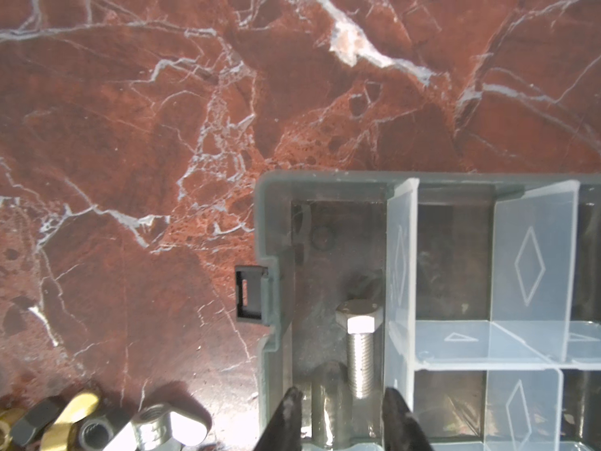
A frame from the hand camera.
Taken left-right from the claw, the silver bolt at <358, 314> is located 0.8 cm to the right.
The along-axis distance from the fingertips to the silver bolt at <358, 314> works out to 5.2 cm.
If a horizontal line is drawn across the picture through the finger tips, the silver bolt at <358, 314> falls above it.
